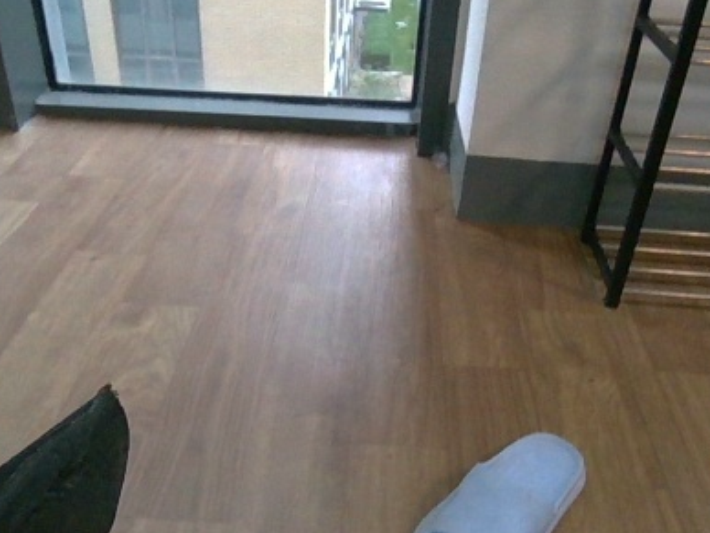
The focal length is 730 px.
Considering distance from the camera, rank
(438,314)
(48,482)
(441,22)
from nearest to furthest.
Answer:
(48,482)
(438,314)
(441,22)

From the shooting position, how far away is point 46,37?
1.666 meters

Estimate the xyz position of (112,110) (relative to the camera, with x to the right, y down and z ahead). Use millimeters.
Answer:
(-542, -348, 1627)

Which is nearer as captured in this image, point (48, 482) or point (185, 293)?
point (48, 482)

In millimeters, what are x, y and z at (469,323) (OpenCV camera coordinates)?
(148, 73, 946)

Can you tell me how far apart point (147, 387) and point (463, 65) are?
80.5cm

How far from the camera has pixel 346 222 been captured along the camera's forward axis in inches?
46.96

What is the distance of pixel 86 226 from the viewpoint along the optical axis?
1.188m

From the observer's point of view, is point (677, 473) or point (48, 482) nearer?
point (48, 482)

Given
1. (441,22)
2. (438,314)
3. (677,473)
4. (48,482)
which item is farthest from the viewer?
(441,22)

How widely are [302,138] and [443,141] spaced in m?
0.294

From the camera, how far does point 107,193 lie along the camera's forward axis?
4.263 feet

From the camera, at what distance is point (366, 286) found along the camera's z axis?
3.362 ft

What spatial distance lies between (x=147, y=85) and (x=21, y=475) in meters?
1.802

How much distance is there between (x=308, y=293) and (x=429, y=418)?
283mm

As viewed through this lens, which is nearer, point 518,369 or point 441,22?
point 518,369

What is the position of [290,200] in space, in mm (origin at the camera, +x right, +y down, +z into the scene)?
(-112, -114, 1263)

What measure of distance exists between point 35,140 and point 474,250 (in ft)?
3.189

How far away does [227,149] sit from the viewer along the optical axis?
4.809 feet

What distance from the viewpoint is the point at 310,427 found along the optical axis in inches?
30.93

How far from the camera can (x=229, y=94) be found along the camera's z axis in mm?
1716

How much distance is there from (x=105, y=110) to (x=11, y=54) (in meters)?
0.217

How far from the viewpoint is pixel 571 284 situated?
3.353 feet
